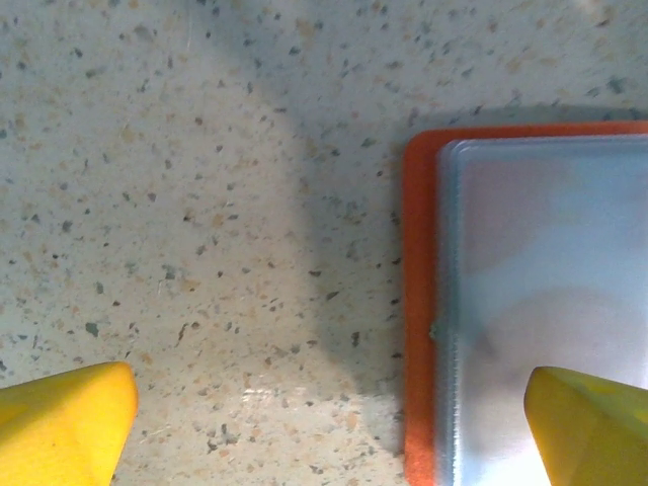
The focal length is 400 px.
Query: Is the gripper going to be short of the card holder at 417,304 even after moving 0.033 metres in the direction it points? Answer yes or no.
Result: No
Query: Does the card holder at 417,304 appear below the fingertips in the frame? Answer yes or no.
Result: No.
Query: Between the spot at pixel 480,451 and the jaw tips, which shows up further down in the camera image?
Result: In the camera image, the spot at pixel 480,451 appears further down.
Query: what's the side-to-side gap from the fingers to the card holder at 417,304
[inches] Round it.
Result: For the card holder at 417,304: 1 inch right.
